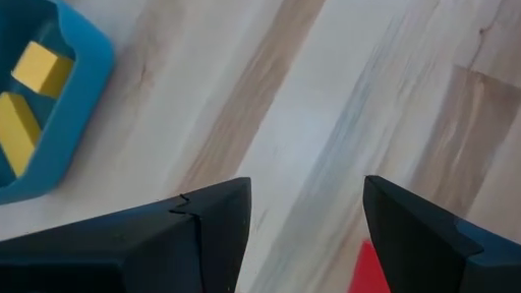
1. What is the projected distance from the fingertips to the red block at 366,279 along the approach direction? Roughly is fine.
5 cm.
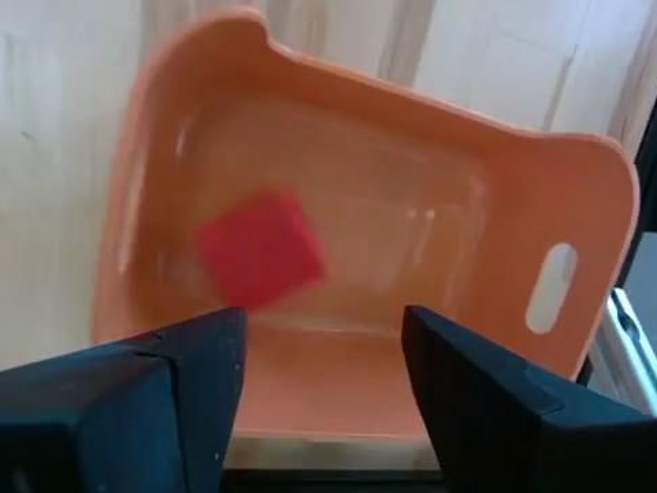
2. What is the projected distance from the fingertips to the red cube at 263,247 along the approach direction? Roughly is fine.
6 cm.
